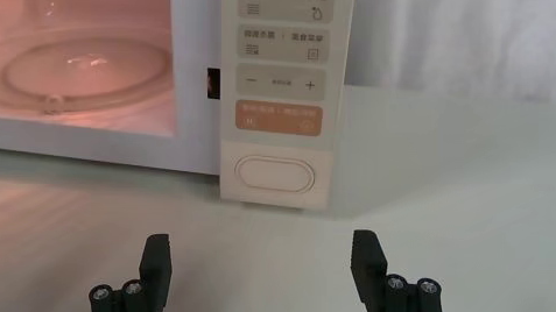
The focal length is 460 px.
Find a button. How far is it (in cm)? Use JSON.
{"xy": [268, 177], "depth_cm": 33.3}
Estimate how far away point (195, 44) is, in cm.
30.0
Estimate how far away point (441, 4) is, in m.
0.60
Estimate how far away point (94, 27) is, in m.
0.60
